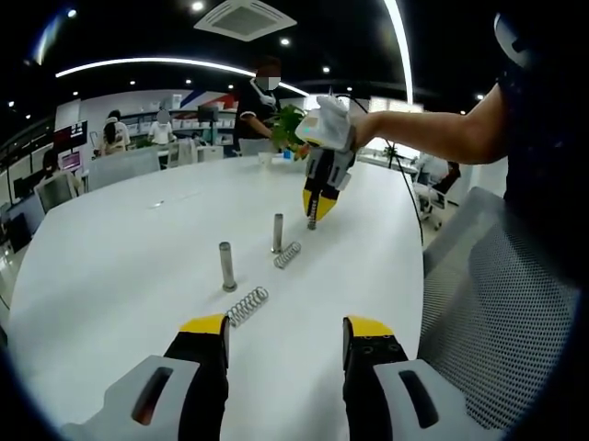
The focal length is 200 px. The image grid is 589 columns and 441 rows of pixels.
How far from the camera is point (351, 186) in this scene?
70.0 cm

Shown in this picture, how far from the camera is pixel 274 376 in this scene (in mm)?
118

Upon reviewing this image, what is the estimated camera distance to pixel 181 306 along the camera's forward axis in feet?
0.551

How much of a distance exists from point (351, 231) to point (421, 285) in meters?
0.169

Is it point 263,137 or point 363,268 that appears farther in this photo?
point 263,137

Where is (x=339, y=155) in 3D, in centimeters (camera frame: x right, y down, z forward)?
(7.4, -11.2, 28.6)

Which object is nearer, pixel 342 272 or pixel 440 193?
pixel 342 272

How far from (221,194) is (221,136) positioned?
421.7 centimetres

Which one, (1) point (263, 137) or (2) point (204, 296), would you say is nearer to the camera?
(2) point (204, 296)

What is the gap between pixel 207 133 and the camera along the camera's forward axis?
11.258 feet

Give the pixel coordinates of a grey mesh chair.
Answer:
[497,304]

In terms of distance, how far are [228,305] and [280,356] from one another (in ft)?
0.250

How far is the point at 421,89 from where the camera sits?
2.785m

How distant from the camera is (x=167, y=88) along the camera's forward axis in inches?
117.25

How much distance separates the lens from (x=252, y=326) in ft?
0.531

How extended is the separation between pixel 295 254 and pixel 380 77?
4737 mm

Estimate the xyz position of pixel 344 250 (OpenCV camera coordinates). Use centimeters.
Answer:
(8.3, 3.7, 29.6)

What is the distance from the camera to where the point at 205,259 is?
0.804 feet
